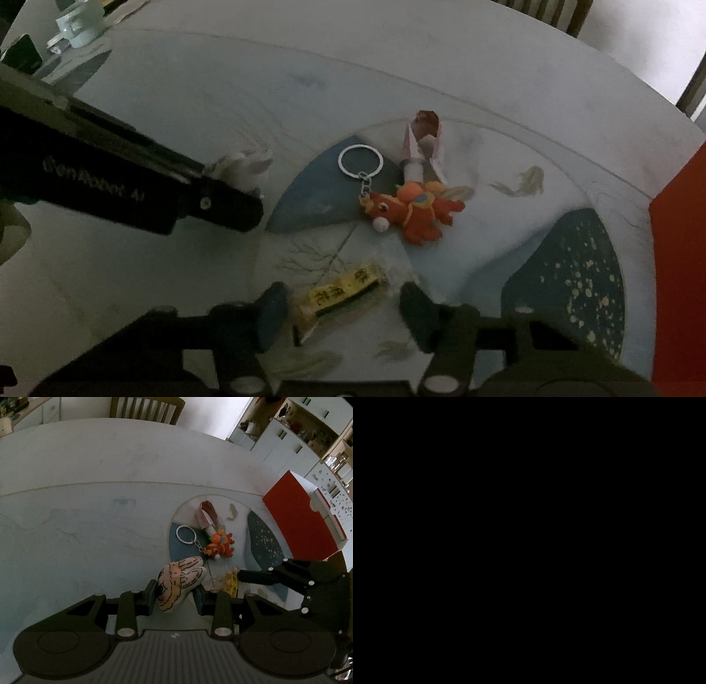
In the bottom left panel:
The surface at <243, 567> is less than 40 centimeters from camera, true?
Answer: Yes
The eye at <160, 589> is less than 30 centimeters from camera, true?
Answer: Yes
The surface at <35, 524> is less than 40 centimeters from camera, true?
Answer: Yes
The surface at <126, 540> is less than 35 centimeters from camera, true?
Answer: Yes
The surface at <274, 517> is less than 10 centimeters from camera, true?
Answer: No
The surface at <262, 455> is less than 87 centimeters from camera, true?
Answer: No
